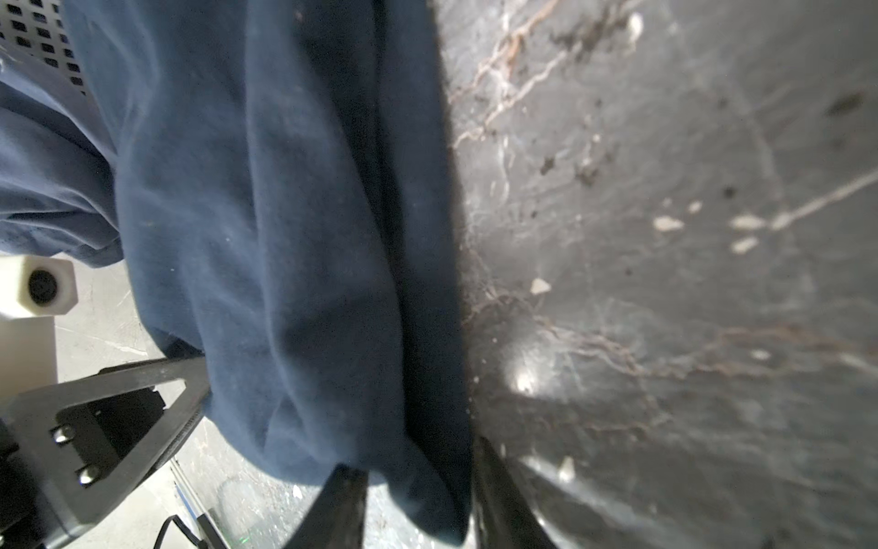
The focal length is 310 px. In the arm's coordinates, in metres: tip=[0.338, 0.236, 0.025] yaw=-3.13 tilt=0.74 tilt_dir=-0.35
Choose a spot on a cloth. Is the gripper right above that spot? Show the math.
Cloth: at (270, 105)
Spot straight below the gripper: (418, 449)
Error right in the image: about -0.027 m
Error up in the image: about 0.091 m
Image right, in the arm's axes = (cos(yaw), sin(yaw)) = (cos(-3.13), sin(-3.13)) = (-1.000, -0.012)
Image up, in the arm's axes = (-sin(yaw), cos(yaw)) = (0.012, -1.000)
Move = error right * image right + error up * image up = -0.027 * (-1.000, -0.012) + 0.091 * (0.012, -1.000) = (0.028, -0.091) m
Goal = tip + move = (0.338, 0.236) + (0.028, -0.091) = (0.366, 0.145) m
Distance to move = sqrt(0.028^2 + (-0.091)^2) = 0.095 m
Lined up (within 0.02 m)? 0.095 >= 0.02, so no
